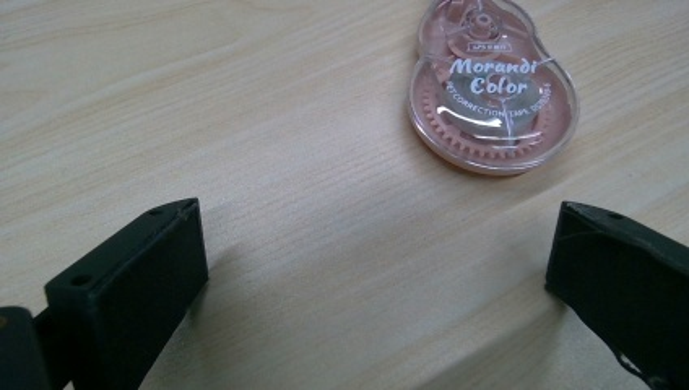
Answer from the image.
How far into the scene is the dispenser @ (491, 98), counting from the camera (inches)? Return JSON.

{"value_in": 4.1}

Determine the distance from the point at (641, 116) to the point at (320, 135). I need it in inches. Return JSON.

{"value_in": 4.4}

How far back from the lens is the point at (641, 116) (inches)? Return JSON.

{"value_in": 4.8}

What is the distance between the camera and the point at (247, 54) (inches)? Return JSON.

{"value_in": 5.3}

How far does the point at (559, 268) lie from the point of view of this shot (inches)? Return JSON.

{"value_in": 3.2}

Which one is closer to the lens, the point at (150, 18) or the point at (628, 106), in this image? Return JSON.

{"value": "point at (628, 106)"}

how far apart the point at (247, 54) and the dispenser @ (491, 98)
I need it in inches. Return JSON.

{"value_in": 3.6}

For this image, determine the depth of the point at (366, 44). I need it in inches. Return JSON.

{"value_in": 5.4}

